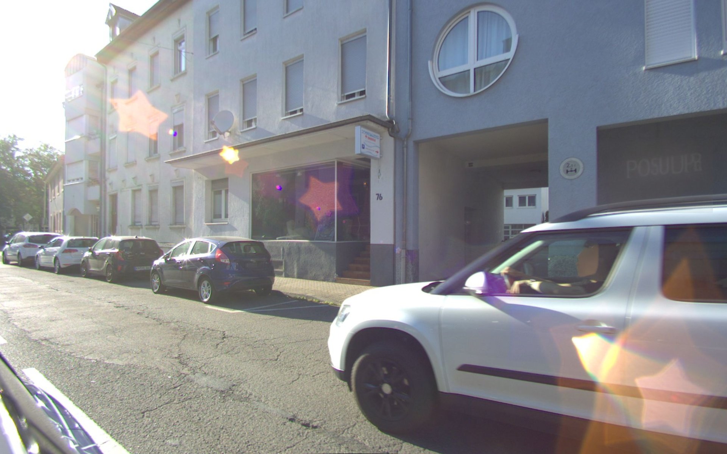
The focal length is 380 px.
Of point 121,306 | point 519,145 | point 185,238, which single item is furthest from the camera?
point 185,238

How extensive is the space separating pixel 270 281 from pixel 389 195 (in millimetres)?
3591

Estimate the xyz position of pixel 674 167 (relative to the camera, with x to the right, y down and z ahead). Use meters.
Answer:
(6.26, -1.12, 7.47)

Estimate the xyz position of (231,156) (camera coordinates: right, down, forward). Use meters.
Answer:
(-4.09, -2.17, 12.28)

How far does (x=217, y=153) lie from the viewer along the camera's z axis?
568 inches

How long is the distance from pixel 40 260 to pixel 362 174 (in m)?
14.4

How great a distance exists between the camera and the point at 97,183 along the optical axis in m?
23.6

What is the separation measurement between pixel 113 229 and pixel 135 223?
3089 mm

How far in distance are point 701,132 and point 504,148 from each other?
4.23 meters

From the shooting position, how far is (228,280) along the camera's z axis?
808 centimetres

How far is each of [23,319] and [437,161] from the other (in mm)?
10297

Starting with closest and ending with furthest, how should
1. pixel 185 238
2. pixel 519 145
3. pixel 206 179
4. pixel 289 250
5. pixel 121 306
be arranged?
pixel 121 306, pixel 519 145, pixel 289 250, pixel 206 179, pixel 185 238

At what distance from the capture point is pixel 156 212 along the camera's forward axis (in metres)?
17.7

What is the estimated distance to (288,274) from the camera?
11785 mm

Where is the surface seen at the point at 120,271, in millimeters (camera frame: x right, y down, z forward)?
(-7463, 1386, 11900)

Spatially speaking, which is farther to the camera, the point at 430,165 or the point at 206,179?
the point at 206,179

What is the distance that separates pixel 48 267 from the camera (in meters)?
15.3

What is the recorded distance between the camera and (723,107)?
5.95m

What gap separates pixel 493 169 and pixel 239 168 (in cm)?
892

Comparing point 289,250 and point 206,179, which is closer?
point 289,250

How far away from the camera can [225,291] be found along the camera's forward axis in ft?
26.4

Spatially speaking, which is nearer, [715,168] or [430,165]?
[715,168]

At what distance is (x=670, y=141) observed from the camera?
7.63 meters
